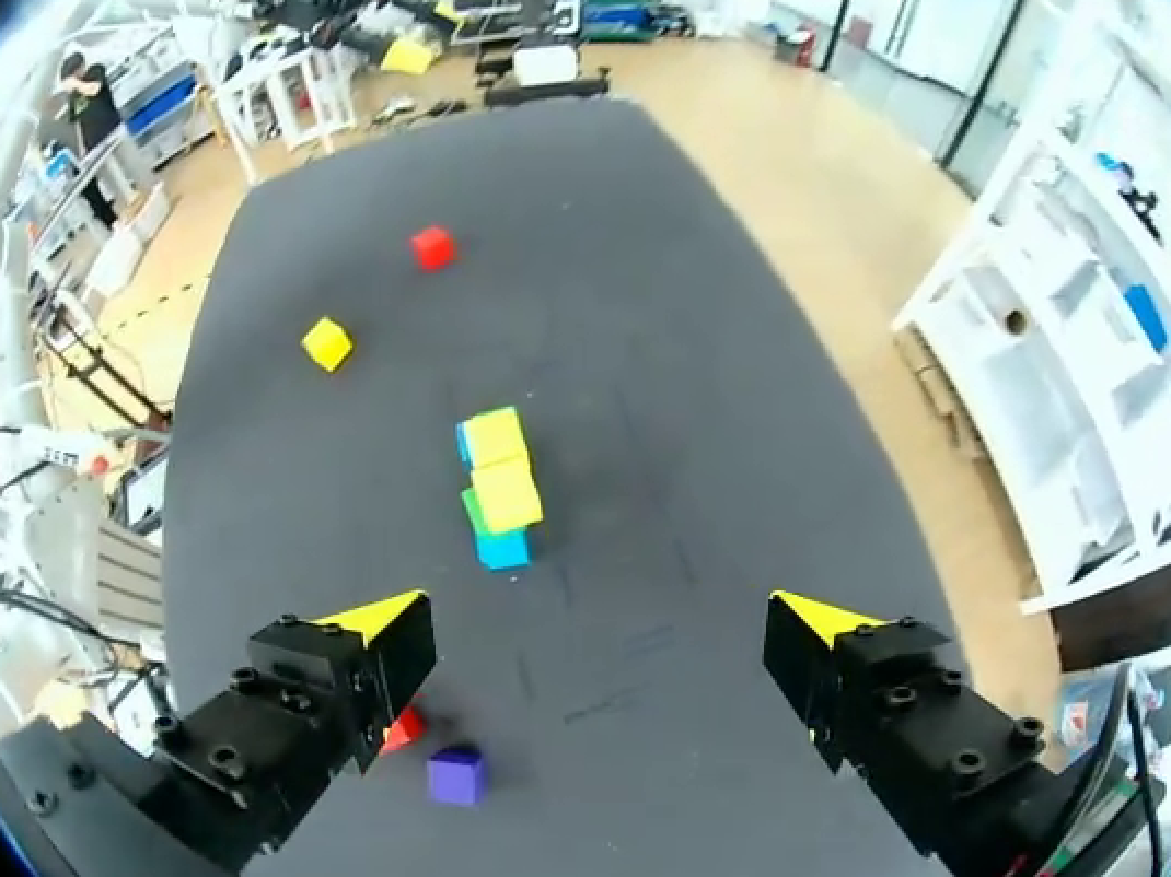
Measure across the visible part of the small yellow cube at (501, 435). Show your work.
True span ≈ 3.2 cm
Edge pixels: (468, 443), (521, 431)
Span in the image = √((521 − 468)² + (443 − 431)²) = 54 px
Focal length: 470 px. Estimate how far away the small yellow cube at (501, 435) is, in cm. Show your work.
Depth = focal length × true span ÷ span in the image = 470 × 3.2 ÷ 54 = 27.9 cm
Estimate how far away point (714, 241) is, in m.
0.47
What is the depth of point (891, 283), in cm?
154.4
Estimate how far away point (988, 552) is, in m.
1.08
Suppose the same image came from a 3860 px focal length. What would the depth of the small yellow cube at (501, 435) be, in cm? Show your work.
Depth = focal length × true span ÷ span in the image = 3860 × 3.2 ÷ 54 = 228.7 cm
